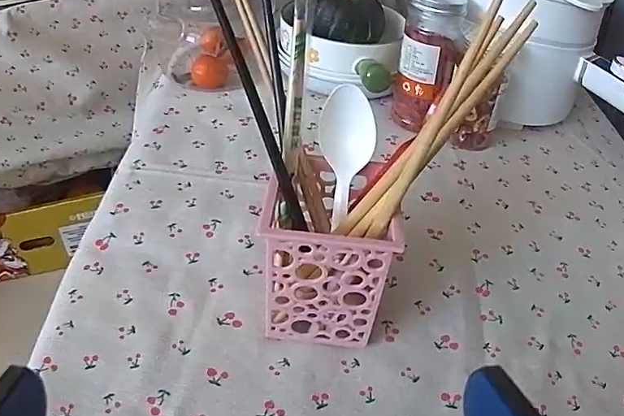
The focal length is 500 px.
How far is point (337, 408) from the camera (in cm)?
28.5
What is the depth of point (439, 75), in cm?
44.7
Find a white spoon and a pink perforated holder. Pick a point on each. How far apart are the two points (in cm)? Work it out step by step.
White spoon: pixel (348, 135), depth ≈ 28.8 cm
Pink perforated holder: pixel (326, 285), depth ≈ 28.2 cm
Gap in the image plane ≈ 8.9 cm
Depth gap = 28.8 - 28.2 = 0.6 cm
Total distance = √(gap in the image plane² + depth gap²) = √(8.9² + 0.6²) = 8.9 cm
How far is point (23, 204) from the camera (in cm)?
68.5
